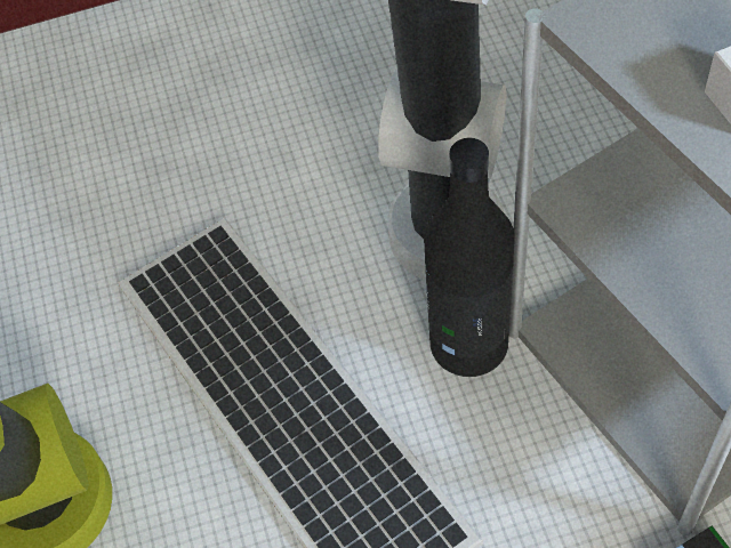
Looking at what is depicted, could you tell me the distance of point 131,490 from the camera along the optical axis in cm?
111.1

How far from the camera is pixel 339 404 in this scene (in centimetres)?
112.7

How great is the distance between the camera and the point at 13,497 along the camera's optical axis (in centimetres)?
98.0

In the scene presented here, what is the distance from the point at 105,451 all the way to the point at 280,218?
30.3cm

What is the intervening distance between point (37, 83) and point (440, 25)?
65.9 centimetres

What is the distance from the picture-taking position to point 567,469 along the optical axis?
1091mm

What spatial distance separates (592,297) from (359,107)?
34.8 centimetres

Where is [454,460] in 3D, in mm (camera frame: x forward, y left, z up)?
(1104, -81, -172)

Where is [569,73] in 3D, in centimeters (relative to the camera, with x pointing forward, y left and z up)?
(133.4, -22.6, 22.2)

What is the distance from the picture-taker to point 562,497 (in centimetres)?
107.8

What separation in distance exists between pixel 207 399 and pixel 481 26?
0.548m

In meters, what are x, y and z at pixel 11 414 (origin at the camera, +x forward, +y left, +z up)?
(0.909, 0.269, -0.108)

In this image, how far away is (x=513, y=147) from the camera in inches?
50.64

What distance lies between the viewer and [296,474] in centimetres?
109.0

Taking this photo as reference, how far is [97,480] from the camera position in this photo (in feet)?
3.548

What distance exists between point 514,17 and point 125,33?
45.8 centimetres

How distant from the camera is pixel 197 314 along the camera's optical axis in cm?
119.0
